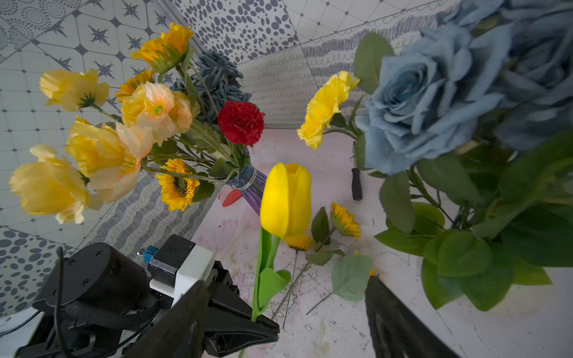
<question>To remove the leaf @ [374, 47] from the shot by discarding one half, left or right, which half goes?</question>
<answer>right</answer>
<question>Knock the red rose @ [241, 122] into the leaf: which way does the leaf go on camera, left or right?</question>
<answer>right</answer>
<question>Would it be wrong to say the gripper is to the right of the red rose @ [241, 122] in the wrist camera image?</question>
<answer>no</answer>
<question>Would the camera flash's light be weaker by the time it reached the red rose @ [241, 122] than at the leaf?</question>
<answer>yes</answer>
